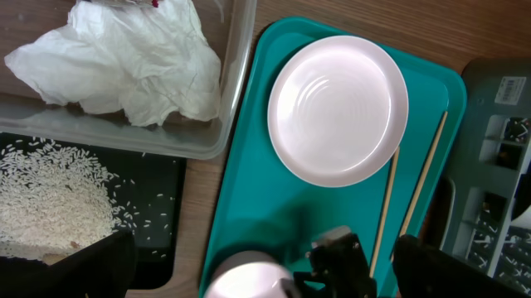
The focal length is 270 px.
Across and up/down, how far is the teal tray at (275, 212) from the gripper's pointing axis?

Go 1.3 centimetres right and 16.5 centimetres down.

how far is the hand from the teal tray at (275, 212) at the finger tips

It measures 27.6 centimetres.

